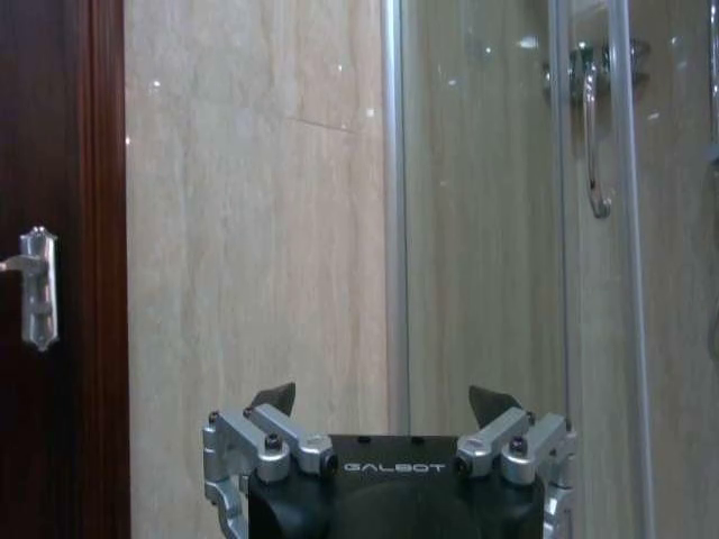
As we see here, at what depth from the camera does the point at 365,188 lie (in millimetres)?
807

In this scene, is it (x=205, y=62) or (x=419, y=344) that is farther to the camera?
(x=419, y=344)

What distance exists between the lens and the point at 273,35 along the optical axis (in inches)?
27.85

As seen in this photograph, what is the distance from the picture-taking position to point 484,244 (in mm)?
644

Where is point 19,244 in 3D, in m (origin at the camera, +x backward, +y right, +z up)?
(-0.571, -0.544, 0.032)

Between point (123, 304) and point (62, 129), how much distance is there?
26.0 cm

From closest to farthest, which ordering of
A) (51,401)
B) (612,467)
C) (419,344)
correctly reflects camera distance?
(612,467)
(51,401)
(419,344)

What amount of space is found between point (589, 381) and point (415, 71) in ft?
1.882

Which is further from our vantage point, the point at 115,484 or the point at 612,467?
the point at 115,484

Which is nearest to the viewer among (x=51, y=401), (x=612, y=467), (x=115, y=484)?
(x=612, y=467)

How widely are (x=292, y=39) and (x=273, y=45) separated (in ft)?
0.140

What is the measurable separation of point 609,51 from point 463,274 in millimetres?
333

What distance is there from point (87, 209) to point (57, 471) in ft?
1.066

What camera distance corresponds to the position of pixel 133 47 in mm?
581

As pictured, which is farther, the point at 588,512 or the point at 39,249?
the point at 39,249

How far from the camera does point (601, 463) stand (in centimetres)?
49.7

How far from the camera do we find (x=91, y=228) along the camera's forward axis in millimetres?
533

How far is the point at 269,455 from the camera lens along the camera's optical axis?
0.129m

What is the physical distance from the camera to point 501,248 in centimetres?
61.6

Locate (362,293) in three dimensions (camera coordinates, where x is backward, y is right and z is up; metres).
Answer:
(-0.790, -0.006, -0.035)

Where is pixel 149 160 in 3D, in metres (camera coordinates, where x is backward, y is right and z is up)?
(-0.588, -0.349, 0.136)

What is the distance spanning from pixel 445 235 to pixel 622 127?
0.313m

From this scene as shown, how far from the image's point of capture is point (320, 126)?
29.67 inches
